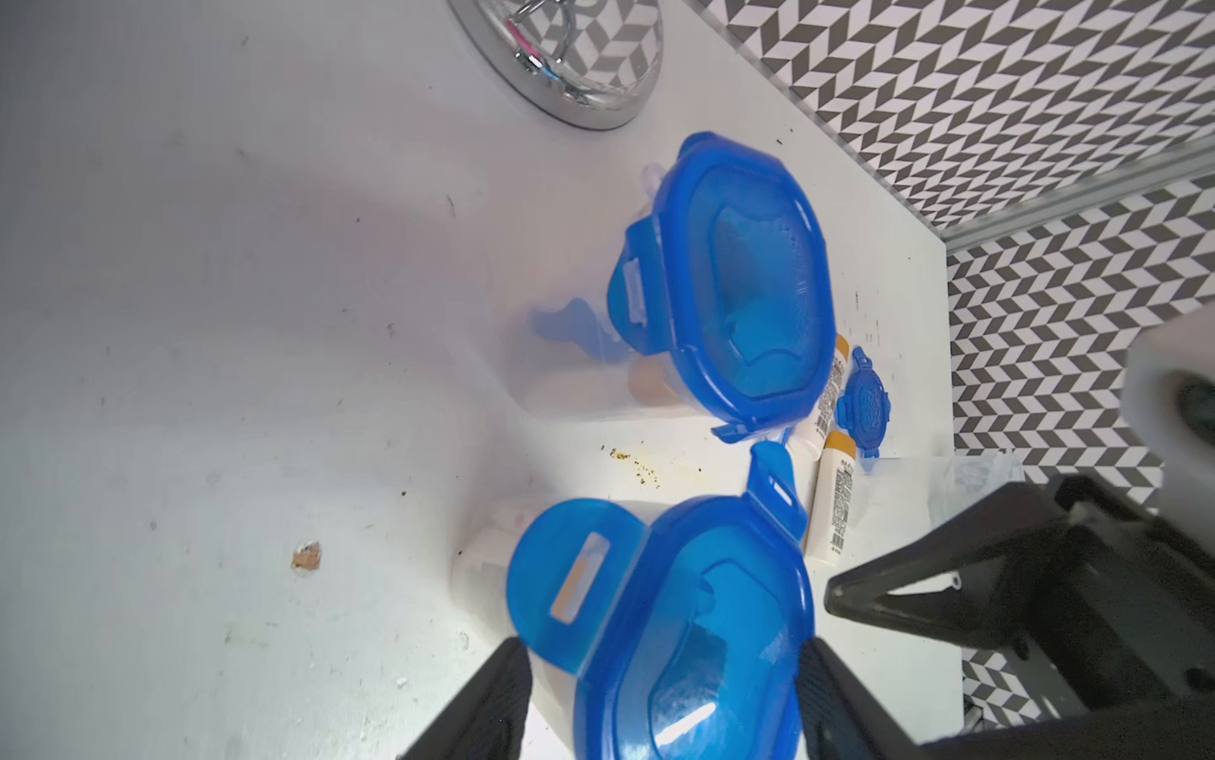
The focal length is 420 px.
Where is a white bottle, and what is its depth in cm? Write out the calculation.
Position in the image: (837, 465)
Opposite edges: (821, 560), (844, 434)
Apparent span = √((844 - 821)² + (560 - 434)²) = 128 px
Actual span ≈ 11.5 cm
Distance = focal length × actual span / apparent span = 420 × 11.5 / 128 = 37.7 cm
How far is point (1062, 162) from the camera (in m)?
0.558
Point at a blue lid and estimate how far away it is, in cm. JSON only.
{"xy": [862, 407], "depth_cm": 46.2}
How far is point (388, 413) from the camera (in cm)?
19.6
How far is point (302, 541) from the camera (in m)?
0.174
